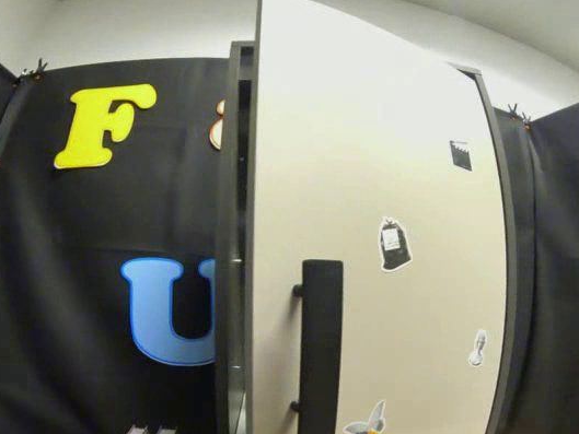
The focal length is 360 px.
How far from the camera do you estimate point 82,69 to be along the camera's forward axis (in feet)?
3.040

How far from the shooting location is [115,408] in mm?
706

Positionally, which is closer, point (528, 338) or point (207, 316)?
point (207, 316)

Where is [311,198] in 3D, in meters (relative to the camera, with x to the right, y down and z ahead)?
(0.019, -0.018, 0.299)

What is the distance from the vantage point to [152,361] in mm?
761

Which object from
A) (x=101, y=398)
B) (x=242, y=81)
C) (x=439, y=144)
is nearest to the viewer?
(x=439, y=144)

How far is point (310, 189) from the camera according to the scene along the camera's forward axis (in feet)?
0.986

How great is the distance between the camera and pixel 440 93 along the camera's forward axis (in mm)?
416

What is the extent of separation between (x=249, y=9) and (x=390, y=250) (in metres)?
1.315

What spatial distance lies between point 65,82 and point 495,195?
1.210 meters

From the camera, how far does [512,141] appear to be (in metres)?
1.232

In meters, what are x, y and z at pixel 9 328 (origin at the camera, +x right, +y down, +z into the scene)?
(-0.787, 0.316, 0.702)

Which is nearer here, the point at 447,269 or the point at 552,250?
the point at 447,269

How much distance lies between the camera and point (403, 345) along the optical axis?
0.311 meters

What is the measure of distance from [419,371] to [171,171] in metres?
0.802

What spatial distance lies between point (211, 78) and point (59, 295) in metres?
0.842

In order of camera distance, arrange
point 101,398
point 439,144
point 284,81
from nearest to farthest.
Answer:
point 284,81 → point 439,144 → point 101,398

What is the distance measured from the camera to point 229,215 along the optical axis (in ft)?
1.314

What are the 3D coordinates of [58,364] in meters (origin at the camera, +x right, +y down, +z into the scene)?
(-0.619, 0.421, 0.705)

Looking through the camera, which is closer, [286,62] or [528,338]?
[286,62]

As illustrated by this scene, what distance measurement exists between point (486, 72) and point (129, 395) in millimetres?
1823

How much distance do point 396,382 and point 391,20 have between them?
145.7 cm

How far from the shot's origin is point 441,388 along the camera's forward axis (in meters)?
0.326
